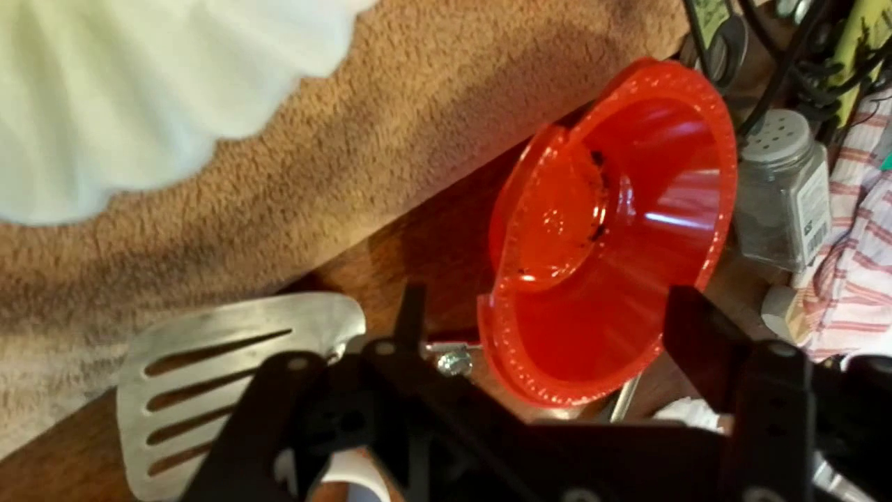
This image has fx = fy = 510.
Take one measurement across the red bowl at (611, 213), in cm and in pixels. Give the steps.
True span ≈ 13.3 cm
Opposite edges: (513, 392), (699, 74)
Apparent span = √((699 - 513)² + (392 - 74)²) = 368 px
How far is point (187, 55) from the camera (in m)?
0.111
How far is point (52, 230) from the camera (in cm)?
13.6
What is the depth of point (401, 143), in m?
0.185
